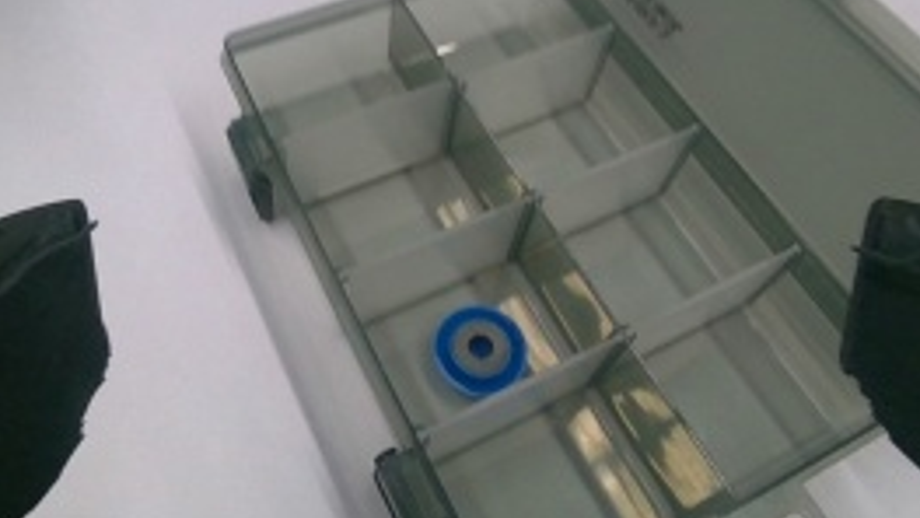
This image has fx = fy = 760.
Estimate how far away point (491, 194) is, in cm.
26.0
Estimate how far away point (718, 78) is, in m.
0.31
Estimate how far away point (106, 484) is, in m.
0.22
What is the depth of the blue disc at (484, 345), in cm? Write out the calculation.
Actual span ≈ 2.8 cm
Opposite edges: (448, 382), (510, 320)
Span in pixels = √((510 − 448)² + (382 − 320)²) = 88 px
Depth = focal length × actual span ÷ span in pixels = 760 × 2.8 ÷ 88 = 24.2 cm
